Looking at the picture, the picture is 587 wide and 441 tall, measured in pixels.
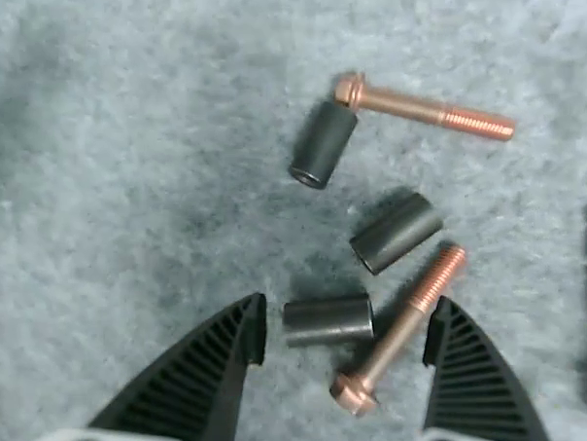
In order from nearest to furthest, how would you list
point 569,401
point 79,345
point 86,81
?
1. point 569,401
2. point 79,345
3. point 86,81

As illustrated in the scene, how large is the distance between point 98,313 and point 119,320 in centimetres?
1.1

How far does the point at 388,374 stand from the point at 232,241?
0.084 metres

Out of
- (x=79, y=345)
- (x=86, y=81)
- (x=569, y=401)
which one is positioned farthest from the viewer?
(x=86, y=81)

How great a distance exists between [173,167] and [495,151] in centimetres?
14.2

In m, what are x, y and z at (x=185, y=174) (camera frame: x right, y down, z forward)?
(-0.050, -0.021, 0.206)

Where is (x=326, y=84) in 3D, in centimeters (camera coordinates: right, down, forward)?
(1.5, -6.3, 20.2)

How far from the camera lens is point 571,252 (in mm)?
162

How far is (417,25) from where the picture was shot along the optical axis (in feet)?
0.658

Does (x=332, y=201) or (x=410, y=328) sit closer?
(x=410, y=328)

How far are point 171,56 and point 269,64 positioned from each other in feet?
0.174

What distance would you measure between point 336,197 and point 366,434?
0.306ft

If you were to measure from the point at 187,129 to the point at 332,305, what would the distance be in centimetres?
11.1

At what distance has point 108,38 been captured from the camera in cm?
23.8

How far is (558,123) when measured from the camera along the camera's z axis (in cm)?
17.5

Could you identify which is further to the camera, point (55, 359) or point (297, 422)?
point (55, 359)

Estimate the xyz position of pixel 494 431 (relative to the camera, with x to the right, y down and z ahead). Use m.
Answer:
(0.037, 0.039, 0.080)

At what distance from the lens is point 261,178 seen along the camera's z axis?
19.7 centimetres

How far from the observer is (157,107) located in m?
0.219

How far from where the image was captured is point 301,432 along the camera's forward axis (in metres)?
0.166

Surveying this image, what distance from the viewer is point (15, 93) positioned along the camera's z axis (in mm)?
242

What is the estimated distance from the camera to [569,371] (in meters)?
0.152

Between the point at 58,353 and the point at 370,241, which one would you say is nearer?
the point at 370,241
